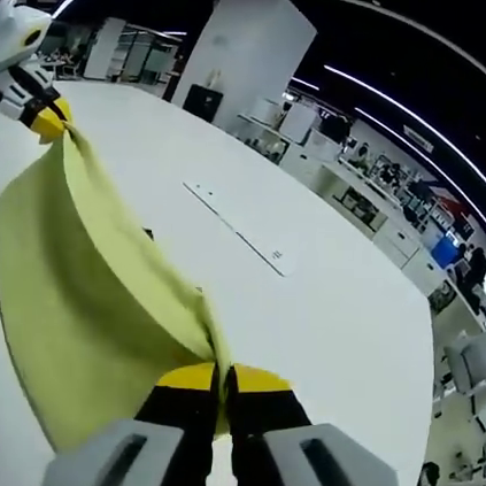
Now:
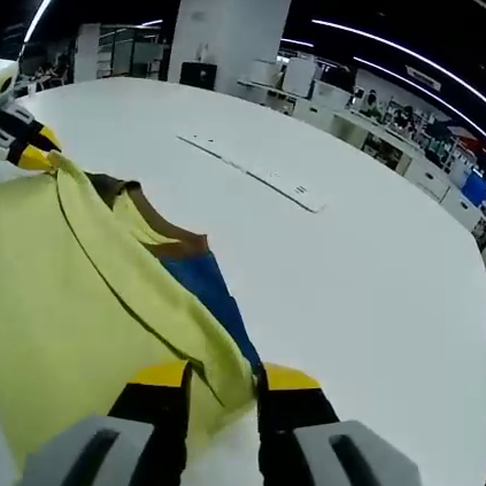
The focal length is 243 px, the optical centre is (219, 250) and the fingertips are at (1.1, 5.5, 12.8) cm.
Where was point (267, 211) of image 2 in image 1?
[247, 273]
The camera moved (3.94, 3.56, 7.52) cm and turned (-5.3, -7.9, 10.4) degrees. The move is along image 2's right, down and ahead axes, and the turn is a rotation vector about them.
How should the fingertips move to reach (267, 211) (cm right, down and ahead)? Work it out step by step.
In image 1: (247, 273)
Lens distortion: small
With the camera's turn undone = (247, 273) rotated by (5.3, 7.9, -10.4) degrees = (283, 242)
Disparity in y = 242 − 211 = 31 px
Pixels from centre = 242 − 250 = -8 px
Depth = (focal length × move down − pixels from centre × move ahead) ÷ disparity = (243 × 3.56 − (-8) × 7.52) ÷ 31 = (865.08 − (-60.16)) ÷ 31 = 925.24 ÷ 31 = 29.8 cm
Right of the camera ≈ 6.0 cm
Down from the camera ≈ -4.9 cm
Offset = (right, down, depth) − fingertips = (6.0, -4.9, 29.8) − (1.1, 5.5, 12.8) = (4.9, -10.4, 17.0) cm
If I closed now, would that point be between the fingertips? no
